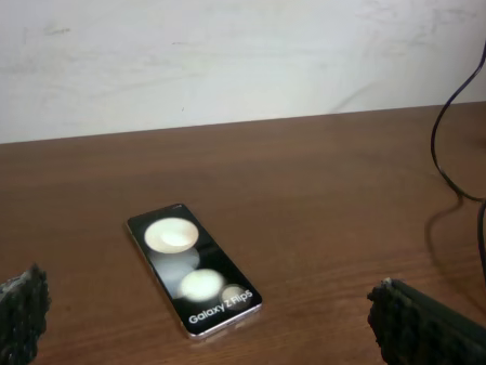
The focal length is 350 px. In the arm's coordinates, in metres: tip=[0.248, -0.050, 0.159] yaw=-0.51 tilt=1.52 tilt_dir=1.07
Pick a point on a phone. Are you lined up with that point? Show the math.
Phone: at (214, 298)
Going straight down, the gripper lands: below the picture
Offset right in the picture: about -0.002 m
Offset up in the picture: about 0.143 m
Picture right, in the arm's axes = (cos(yaw), sin(yaw)) = (cos(-0.51), sin(-0.51)) = (0.873, -0.488)
Picture up, in the arm's axes = (-sin(yaw), cos(yaw)) = (0.488, 0.873)
Move = offset right * picture right + offset up * picture up = -0.002 * (0.873, -0.488) + 0.143 * (0.488, 0.873) = (0.068, 0.126) m
Target = tip + move = (0.248, -0.050) + (0.068, 0.126) = (0.316, 0.076) m
Length of the move = sqrt(0.068^2 + 0.126^2) = 0.143 m
Lined up (within 0.02 m)? 0.143 >= 0.02, so no
